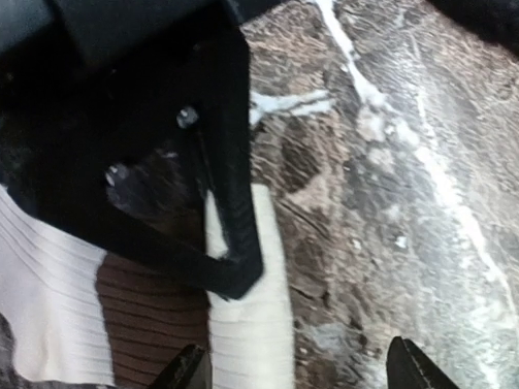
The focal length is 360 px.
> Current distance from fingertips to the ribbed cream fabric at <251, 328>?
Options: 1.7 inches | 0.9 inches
0.9 inches
